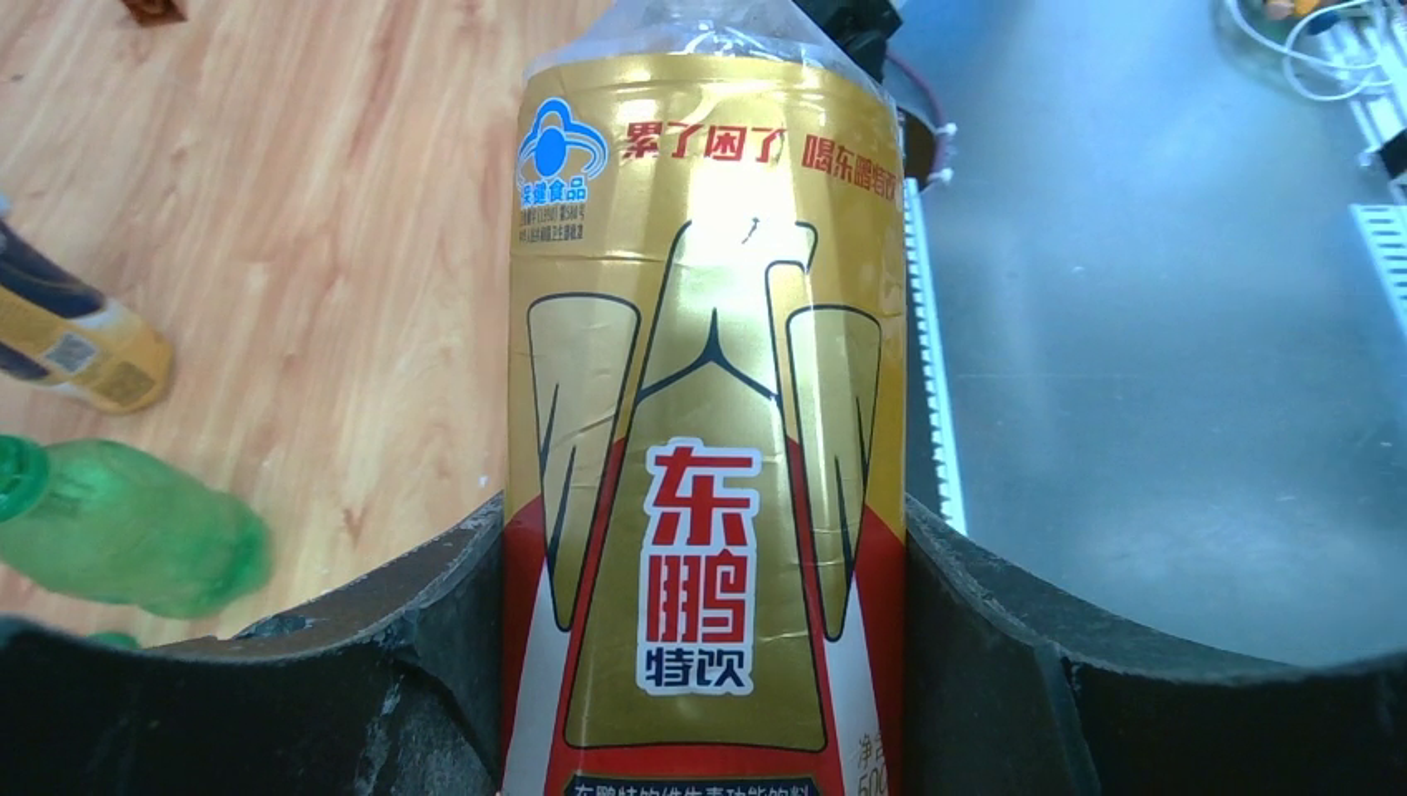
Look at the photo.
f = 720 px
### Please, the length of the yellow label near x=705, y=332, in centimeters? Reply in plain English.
Measured along its longest side, the yellow label near x=705, y=332 is about 8.7 centimeters.

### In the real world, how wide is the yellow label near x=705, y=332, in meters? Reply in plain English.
To grasp the yellow label near x=705, y=332, the gripper must open about 0.057 meters.

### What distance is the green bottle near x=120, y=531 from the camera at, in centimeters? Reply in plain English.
The green bottle near x=120, y=531 lies at roughly 26.7 centimeters from the camera.

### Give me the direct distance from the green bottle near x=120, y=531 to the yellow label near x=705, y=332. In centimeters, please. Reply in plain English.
The straight-line distance between the green bottle near x=120, y=531 and the yellow label near x=705, y=332 is 29.0 centimeters.

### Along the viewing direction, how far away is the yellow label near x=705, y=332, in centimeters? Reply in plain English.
Measured from the camera, the yellow label near x=705, y=332 is 9.2 centimeters away.

